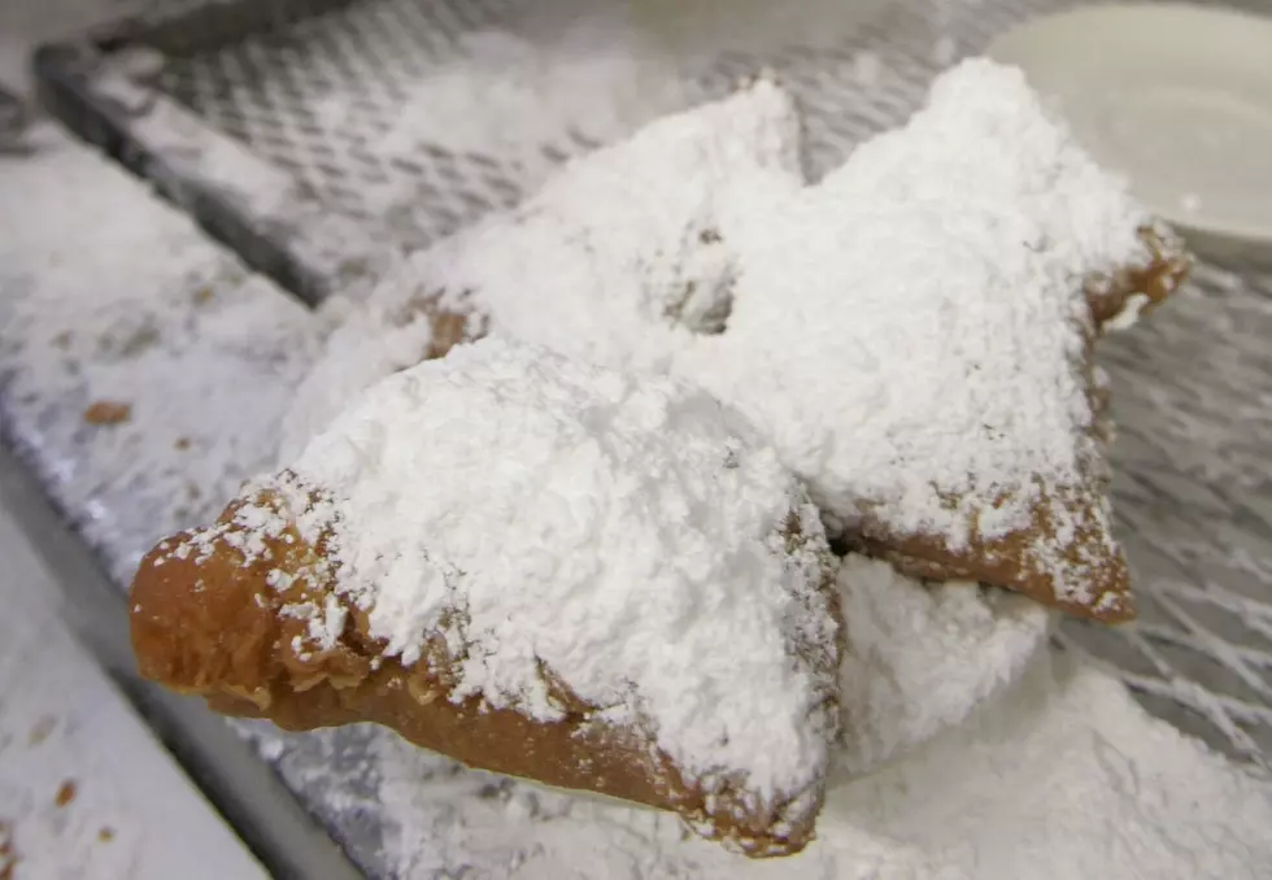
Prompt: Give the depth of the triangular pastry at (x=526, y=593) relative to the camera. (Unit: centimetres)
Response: I'd estimate 19.8 centimetres.

